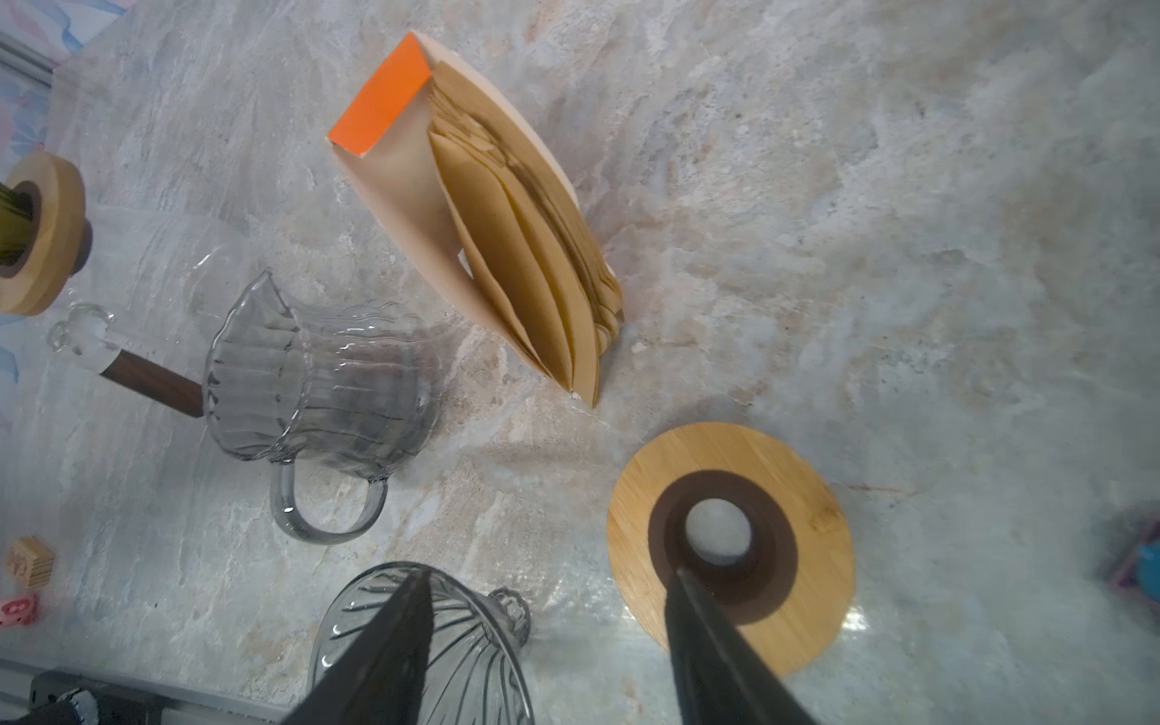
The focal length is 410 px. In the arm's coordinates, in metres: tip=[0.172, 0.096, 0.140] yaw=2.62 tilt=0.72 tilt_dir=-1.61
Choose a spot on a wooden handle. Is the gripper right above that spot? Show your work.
Wooden handle: pixel (142, 376)
Going straight down, the gripper lands at: (629, 510)
Error right in the picture ≈ -0.326 m
Error up in the picture ≈ 0.072 m
Picture right, in the arm's axes = (cos(yaw), sin(yaw)) = (cos(2.62), sin(2.62)) = (-0.867, 0.498)
Picture up, in the arm's axes = (-sin(yaw), cos(yaw)) = (-0.498, -0.867)
Move = error right × picture right + error up × picture up = -0.326 × (-0.867, 0.498) + 0.072 × (-0.498, -0.867) = (0.247, -0.225) m
Goal = tip + move = (0.172, 0.096) + (0.247, -0.225) = (0.419, -0.129) m
Length of the move = √(0.247² + (-0.225)²) = 0.334 m
Lined up (within 0.02 m)? 0.334 ≥ 0.02, so no
